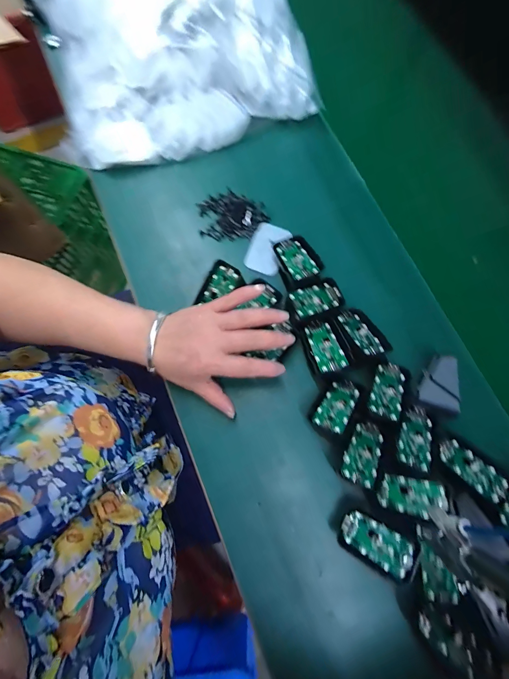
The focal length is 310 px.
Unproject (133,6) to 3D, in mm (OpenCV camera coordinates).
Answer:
(-149, -410, 377)

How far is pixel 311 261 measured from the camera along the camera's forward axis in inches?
14.62

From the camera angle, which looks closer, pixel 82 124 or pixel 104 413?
pixel 104 413

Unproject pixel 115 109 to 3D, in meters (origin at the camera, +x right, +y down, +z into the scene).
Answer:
(-0.182, -0.299, 0.398)

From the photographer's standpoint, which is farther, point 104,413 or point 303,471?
point 303,471

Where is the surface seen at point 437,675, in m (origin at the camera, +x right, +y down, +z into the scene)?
(0.163, 0.299, 0.273)

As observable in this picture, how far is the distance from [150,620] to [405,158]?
909mm

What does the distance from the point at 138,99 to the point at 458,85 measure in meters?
0.618

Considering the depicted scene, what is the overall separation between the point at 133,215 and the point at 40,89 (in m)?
1.357

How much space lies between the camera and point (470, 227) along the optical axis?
0.730 metres

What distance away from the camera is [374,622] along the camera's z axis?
11.66 inches

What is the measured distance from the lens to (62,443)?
227 mm

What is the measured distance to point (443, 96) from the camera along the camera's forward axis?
62.4 cm

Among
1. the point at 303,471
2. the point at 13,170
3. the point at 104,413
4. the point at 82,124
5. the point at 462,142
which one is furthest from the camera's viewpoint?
the point at 13,170

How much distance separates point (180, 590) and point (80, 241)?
39.40 inches

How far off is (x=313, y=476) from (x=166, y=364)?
20.1cm

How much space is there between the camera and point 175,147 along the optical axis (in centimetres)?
42.4

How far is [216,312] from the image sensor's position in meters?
0.305

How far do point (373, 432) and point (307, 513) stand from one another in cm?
11.2

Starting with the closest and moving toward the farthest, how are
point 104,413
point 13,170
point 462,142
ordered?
point 104,413 → point 462,142 → point 13,170

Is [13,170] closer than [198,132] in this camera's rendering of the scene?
No

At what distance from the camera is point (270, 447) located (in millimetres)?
370

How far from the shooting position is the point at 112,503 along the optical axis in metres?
0.238
